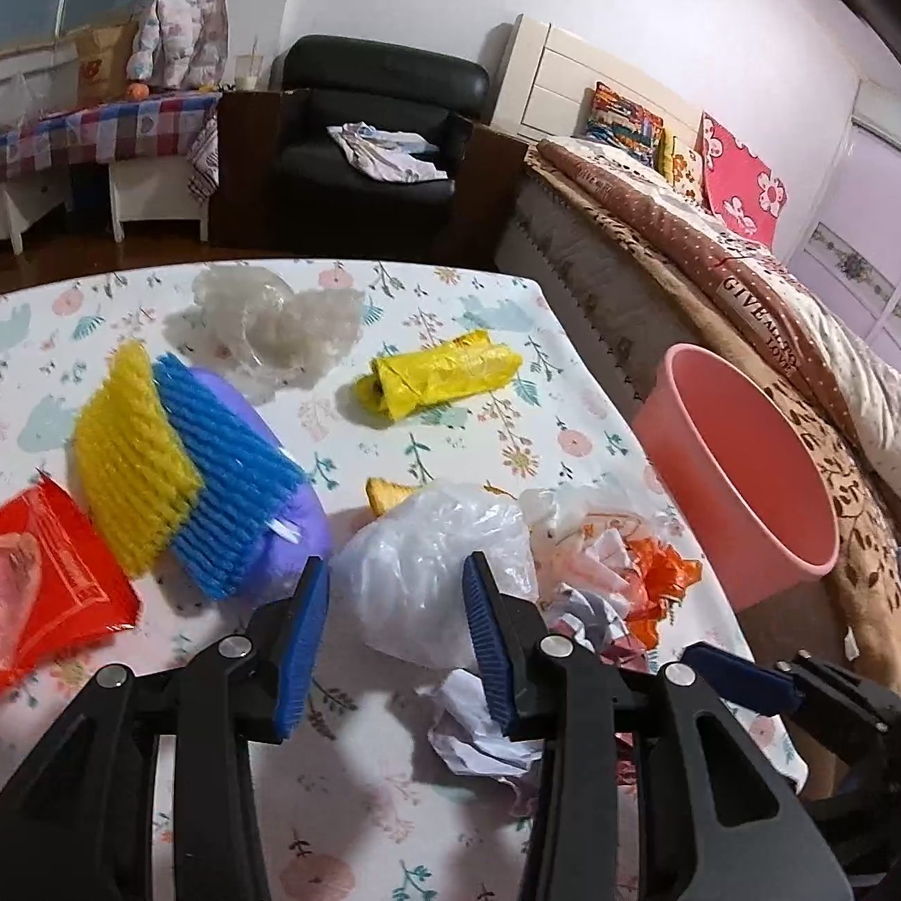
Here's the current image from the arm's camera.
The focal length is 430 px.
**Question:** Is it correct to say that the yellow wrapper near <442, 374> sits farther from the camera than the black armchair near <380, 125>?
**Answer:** No

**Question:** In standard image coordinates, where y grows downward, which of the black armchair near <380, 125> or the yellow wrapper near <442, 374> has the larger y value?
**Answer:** The yellow wrapper

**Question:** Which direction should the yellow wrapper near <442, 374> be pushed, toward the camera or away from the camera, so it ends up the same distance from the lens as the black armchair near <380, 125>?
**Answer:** Away from the camera

